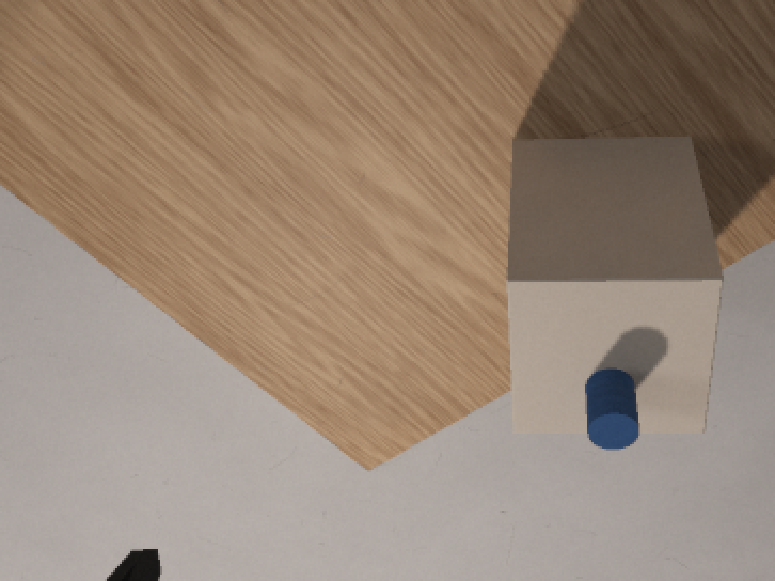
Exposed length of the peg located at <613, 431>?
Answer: about 2 centimetres
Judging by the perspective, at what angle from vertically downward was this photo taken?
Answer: about 39°
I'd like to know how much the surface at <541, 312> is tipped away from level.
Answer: about 0°
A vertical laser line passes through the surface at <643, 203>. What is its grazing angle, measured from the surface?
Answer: about 0°
